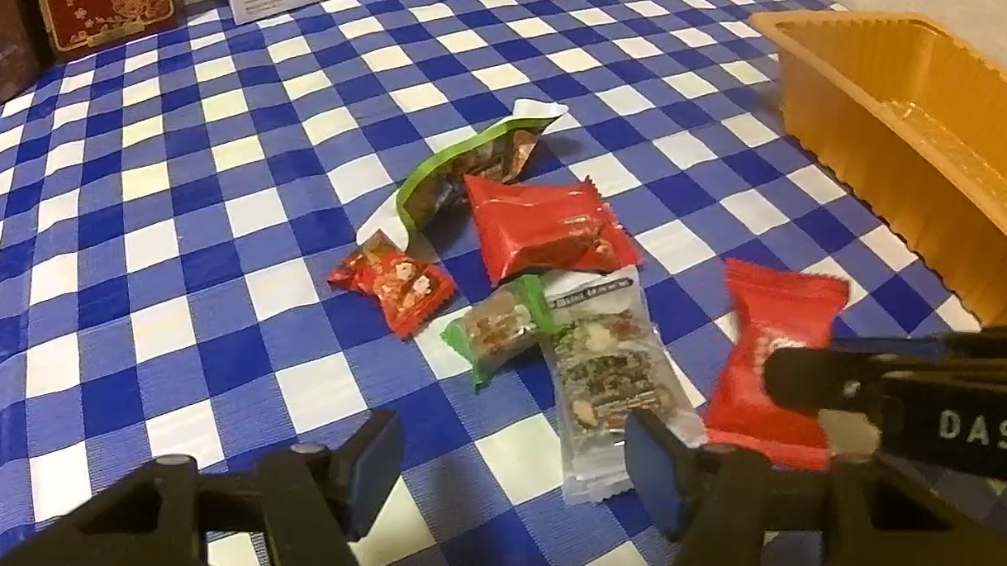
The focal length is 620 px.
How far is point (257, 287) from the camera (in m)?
0.243
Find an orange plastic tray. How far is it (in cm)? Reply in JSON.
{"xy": [866, 104], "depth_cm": 25.1}
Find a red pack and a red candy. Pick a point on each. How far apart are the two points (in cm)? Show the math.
Red pack: at (531, 227), depth ~ 23.7 cm
Red candy: at (411, 290), depth ~ 23.4 cm
Gap across the image ~ 5.2 cm
Depth gap = 23.7 - 23.4 = 0.3 cm
Distance = sqrt(gap across the image**2 + depth gap**2) = sqrt(5.2**2 + 0.3**2) = 5.2 cm
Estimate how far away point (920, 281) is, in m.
0.261
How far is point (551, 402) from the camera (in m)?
0.215
